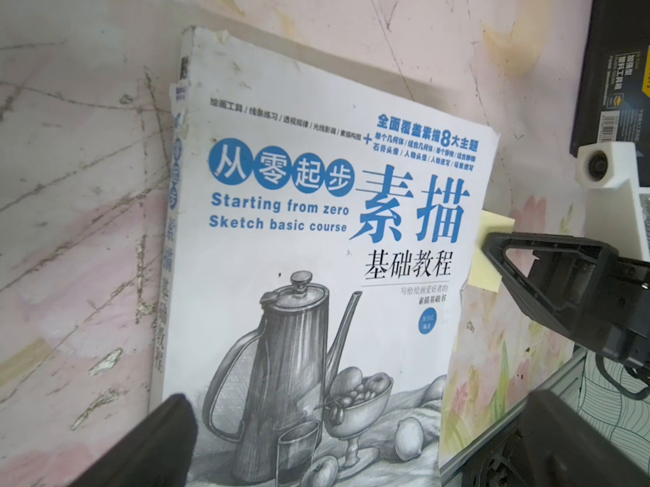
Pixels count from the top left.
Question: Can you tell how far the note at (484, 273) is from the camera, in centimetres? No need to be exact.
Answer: 24cm.

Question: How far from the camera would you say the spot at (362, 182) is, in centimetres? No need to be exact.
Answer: 19cm.

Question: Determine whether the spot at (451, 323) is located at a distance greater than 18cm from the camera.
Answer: Yes.

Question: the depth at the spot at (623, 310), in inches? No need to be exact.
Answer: 8in.

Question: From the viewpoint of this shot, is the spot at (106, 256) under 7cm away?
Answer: No.

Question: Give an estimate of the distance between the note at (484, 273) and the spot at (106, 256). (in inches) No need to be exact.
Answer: 9in.

